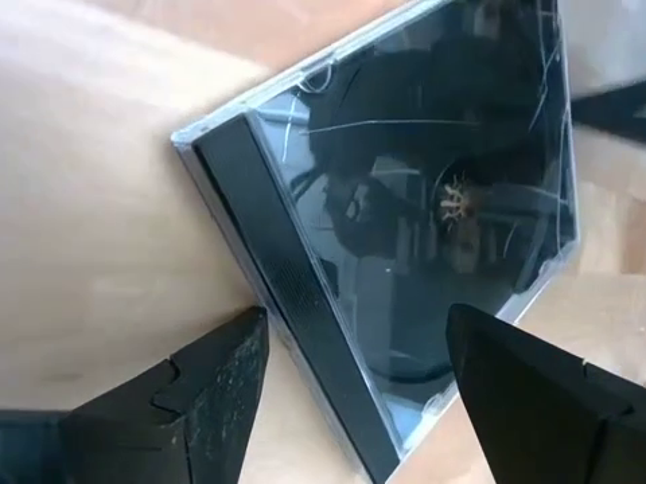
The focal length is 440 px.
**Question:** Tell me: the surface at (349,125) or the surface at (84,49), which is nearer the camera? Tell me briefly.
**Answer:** The surface at (84,49), it seems.

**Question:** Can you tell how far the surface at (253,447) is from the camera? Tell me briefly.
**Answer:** The depth is 0.106 m.

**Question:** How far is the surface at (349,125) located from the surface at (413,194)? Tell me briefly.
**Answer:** roughly 0.031 m

